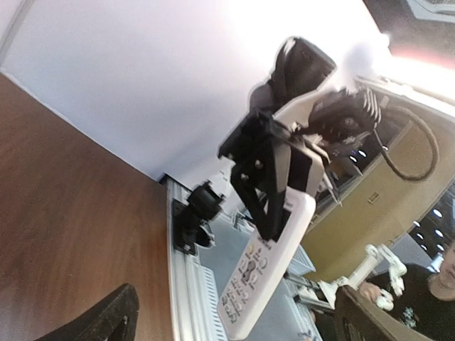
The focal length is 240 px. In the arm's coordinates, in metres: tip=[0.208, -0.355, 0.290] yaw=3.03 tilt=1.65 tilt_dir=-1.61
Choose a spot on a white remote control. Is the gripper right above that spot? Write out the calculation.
White remote control: at (263, 264)
Spot straight below the gripper: below the image
Error right in the image ≈ 0.041 m
Error up in the image ≈ 0.074 m
Image right, in the arm's axes = (cos(yaw), sin(yaw)) = (cos(3.03), sin(3.03)) = (-0.994, 0.111)
Image up, in the arm's axes = (-sin(yaw), cos(yaw)) = (-0.111, -0.994)
Move = error right × image right + error up × image up = 0.041 × (-0.994, 0.111) + 0.074 × (-0.111, -0.994) = (-0.049, -0.069) m
Target = tip + move = (0.208, -0.355) + (-0.049, -0.069) = (0.159, -0.424) m
Distance to move = √((-0.049)² + (-0.069)²) = 0.085 m
Lined up (within 0.02 m)? 0.085 ≥ 0.02, so no
